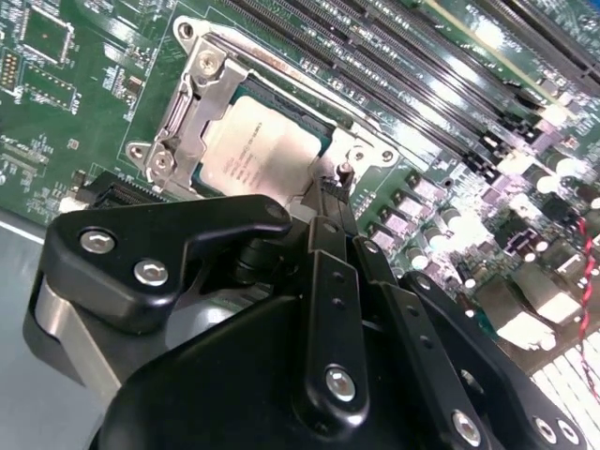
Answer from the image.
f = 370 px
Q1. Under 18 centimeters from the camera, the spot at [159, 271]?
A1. Yes.

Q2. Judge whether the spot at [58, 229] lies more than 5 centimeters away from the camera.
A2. Yes.

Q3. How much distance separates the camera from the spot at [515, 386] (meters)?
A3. 0.089

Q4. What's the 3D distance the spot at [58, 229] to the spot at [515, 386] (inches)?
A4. 4.2

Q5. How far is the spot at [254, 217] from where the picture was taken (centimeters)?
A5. 10.8

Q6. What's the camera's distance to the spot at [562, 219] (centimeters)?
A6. 16.1

